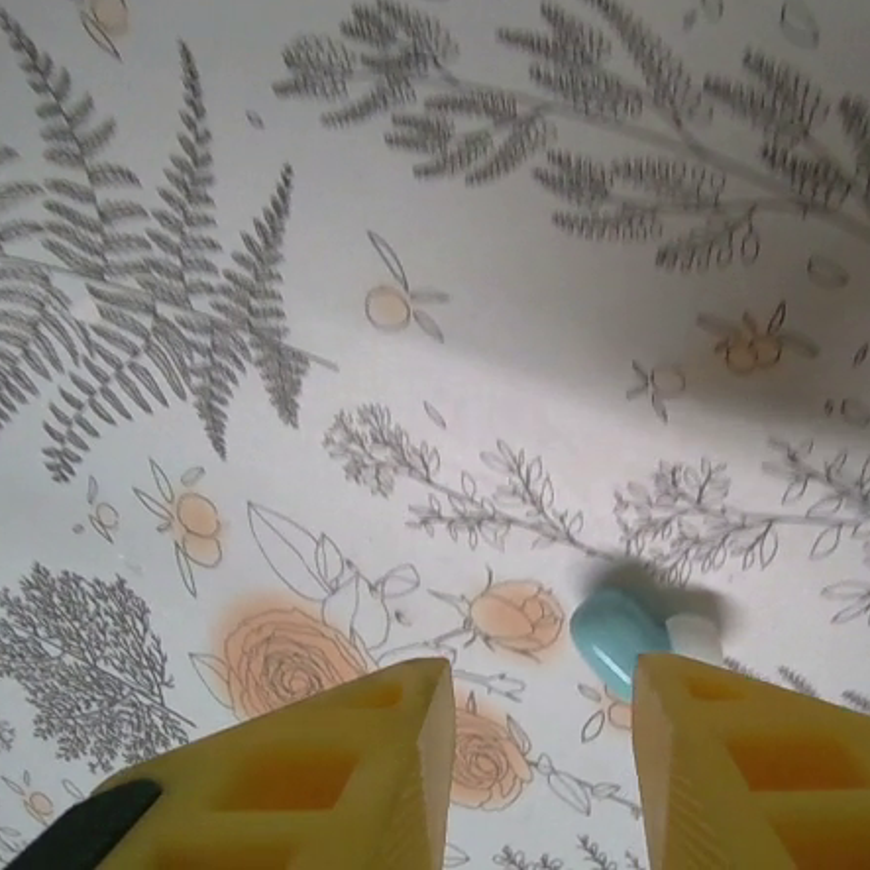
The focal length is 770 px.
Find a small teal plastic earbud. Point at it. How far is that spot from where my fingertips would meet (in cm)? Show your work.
Where the fingertips would meet: at (543, 690), depth ≈ 9.3 cm
Small teal plastic earbud: at (613, 629), depth ≈ 13.8 cm
Ahead = object depth - fingertip depth = 13.8 - 9.3 = 4.5 cm
Right of the fingertips ≈ 1.3 cm
Down from the fingertips ≈ 0.6 cm
Distance = √(ahead² + right² + down²) = √(4.5² + 1.3² + 0.6²) = 4.7 cm
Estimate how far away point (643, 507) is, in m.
0.140
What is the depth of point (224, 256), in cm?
14.6
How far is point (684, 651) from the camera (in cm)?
14.0
